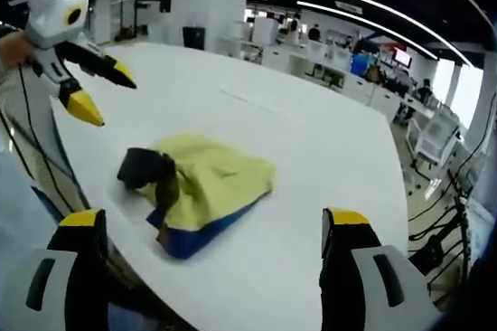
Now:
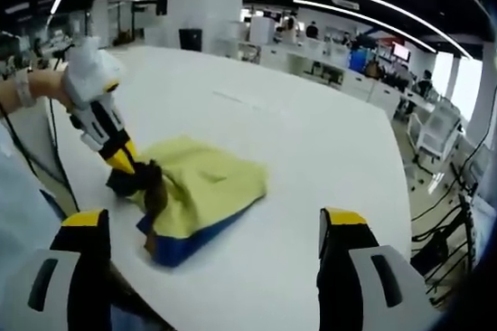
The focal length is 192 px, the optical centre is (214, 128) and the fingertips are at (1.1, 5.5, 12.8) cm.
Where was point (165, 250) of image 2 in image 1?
[176, 242]
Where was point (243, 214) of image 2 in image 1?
[250, 209]
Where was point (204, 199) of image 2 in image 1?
[215, 193]
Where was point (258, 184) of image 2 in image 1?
[265, 181]
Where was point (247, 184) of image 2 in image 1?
[254, 180]
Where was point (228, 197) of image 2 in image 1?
[236, 192]
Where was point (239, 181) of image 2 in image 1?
[247, 176]
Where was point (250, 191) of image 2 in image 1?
[257, 186]
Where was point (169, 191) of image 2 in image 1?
[180, 184]
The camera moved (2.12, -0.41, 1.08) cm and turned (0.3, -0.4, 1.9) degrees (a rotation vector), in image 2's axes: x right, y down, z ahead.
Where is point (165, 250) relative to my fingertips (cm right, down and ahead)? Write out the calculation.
In image 1: (176, 242)
Lens distortion: too large to triangulate
Depth by eye ≈ 21.1 cm
Right of the camera ≈ -6.5 cm
Down from the camera ≈ 16.2 cm
Offset = (right, down, depth) - fingertips = (-6.5, 16.2, 21.1) - (1.1, 5.5, 12.8) = (-7.6, 10.7, 8.3) cm
Between the fingers? no
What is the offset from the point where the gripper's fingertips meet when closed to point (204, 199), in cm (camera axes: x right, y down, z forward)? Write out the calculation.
In image 1: (215, 193)
Lens distortion: small
Corrected for the turn = (215, 193) rotated by (-0.3, 0.4, -1.9) degrees = (219, 194)
Shift in x = 219 - 204 = 15 px
Pixels from centre = 219 - 214 = 5 px
Depth = (focal length · move right - pixels from centre · move ahead) / shift = (192 · 2.12 - 5 · 1.08) / 15 = (407.04 - 5.4) / 15 = 401.64 / 15 = 26.8 cm
Right of the camera ≈ -1.5 cm
Down from the camera ≈ 10.5 cm
Offset = (right, down, depth) - fingertips = (-1.5, 10.5, 26.8) - (1.1, 5.5, 12.8) = (-2.6, 5.0, 14.0) cm
Between the fingers? no
